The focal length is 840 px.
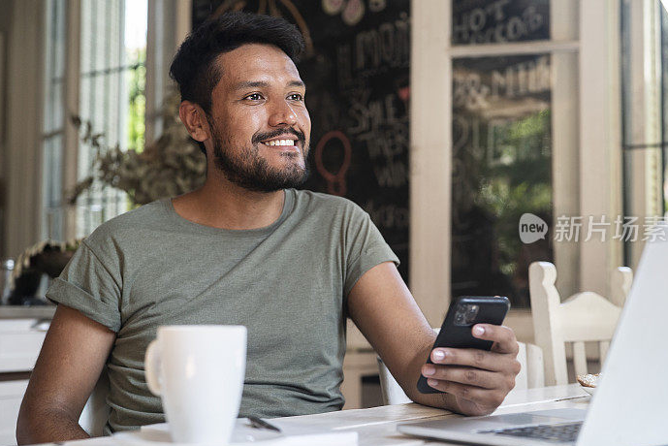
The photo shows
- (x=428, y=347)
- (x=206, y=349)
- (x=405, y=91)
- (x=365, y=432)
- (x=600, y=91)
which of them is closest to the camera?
(x=206, y=349)

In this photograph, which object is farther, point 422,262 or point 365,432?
point 422,262

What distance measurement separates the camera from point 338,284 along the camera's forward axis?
4.54 feet

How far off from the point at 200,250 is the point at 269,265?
112 mm

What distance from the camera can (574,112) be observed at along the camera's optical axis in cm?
265

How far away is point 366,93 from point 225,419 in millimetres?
2715

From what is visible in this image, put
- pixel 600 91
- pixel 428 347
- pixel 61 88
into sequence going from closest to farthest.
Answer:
1. pixel 428 347
2. pixel 600 91
3. pixel 61 88

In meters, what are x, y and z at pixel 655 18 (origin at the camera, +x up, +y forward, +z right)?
(0.65, 2.66, 1.02)

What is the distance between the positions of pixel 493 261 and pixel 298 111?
1.51 m

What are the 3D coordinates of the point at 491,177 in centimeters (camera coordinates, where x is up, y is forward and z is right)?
(15, 284, 53)

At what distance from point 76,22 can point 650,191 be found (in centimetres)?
322

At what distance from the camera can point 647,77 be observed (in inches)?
104

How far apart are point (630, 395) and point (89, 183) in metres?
2.74

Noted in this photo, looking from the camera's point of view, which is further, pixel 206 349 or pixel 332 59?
pixel 332 59

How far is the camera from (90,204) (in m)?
4.50

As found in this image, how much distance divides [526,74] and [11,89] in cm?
322

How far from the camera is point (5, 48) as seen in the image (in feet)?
15.9

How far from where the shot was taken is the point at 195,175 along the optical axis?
296 cm

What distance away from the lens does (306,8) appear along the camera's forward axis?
3.54m

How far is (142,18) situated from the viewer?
4376mm

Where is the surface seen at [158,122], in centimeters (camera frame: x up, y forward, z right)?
(47, 401, -83)

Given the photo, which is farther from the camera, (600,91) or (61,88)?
(61,88)

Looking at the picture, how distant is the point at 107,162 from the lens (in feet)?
9.82
